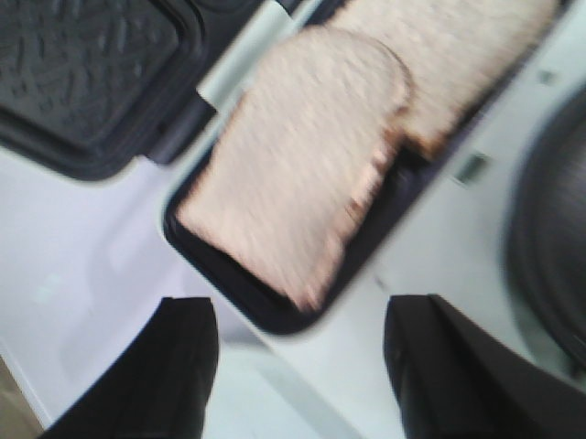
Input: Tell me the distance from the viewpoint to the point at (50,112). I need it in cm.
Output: 23.9 cm
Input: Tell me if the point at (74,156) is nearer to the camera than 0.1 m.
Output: No
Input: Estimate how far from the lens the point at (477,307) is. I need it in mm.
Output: 198 mm
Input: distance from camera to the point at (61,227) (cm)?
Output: 40.8 cm
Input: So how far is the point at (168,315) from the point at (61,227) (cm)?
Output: 34.5 cm
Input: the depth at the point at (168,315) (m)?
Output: 0.112 m
